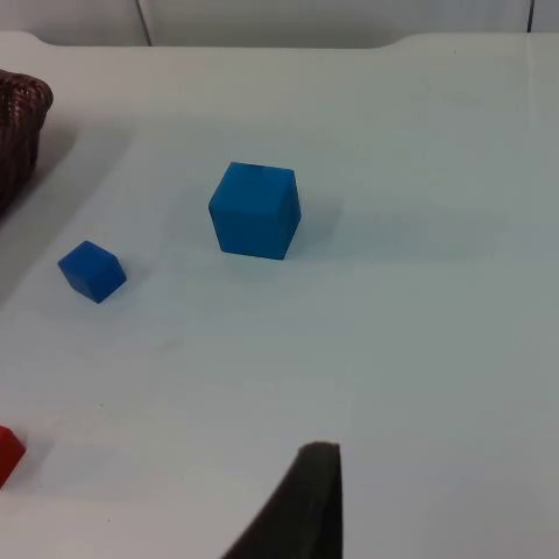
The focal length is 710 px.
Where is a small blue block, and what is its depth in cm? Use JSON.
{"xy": [92, 271], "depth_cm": 49.7}
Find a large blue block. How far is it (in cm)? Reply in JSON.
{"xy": [254, 210], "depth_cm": 49.8}
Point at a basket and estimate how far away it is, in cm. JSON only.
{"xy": [23, 117], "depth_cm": 53.7}
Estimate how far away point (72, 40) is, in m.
0.77
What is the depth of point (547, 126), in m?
0.62
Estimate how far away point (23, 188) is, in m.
0.60
